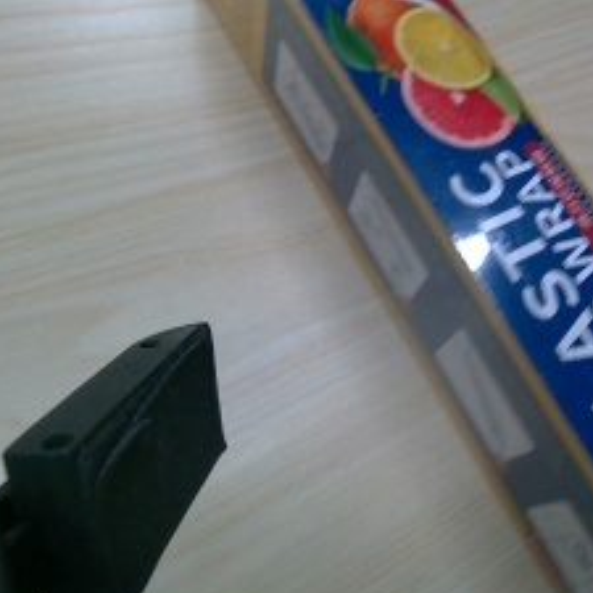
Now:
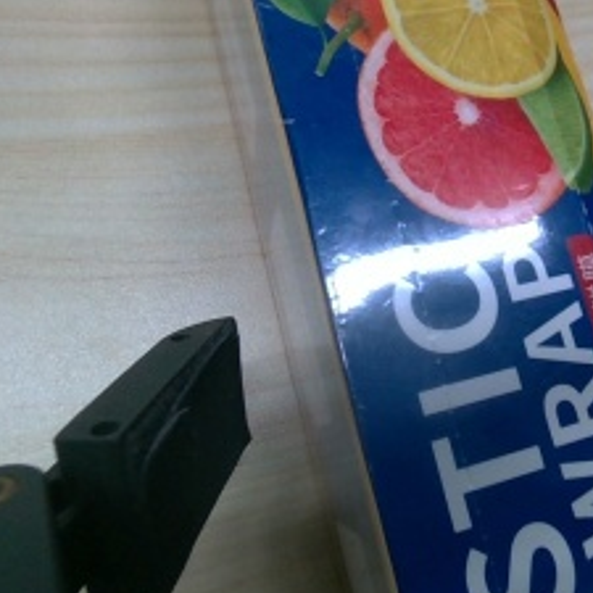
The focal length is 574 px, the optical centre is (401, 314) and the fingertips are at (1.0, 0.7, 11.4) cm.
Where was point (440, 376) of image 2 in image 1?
[481, 217]
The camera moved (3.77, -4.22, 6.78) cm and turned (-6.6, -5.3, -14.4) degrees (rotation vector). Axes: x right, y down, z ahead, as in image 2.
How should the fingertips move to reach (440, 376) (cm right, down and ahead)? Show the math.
Same point in image 1: (481, 217)
Lens distortion: small
Corrected for the turn = (481, 217) rotated by (6.6, 5.3, 14.4) degrees = (569, 176)
Shift in y = 176 - 376 = -200 px
Pixels from centre = 176 - 314 = -138 px
Depth = (focal length * move down - pixels from centre * move ahead) / shift = (574 * (-4.22) - (-138) * 6.78) / (-200) = (-2422.28 - (-935.64)) / (-200) = -1486.64 / (-200) = 7.4 cm
Right of the camera = (x - centre x) * depth / focal length = (440 - 401) * 7.4 / 574 = 0.5 cm
Down from the camera = (y - centre y) * depth / focal length = (376 - 314) * 7.4 / 574 = 0.8 cm
From the fingertips = (right, down, depth) - fingertips = (0.5, 0.8, 7.4) - (1.0, 0.7, 11.4) = (-0.5, 0.1, -4.0) cm
Between the fingers? maybe
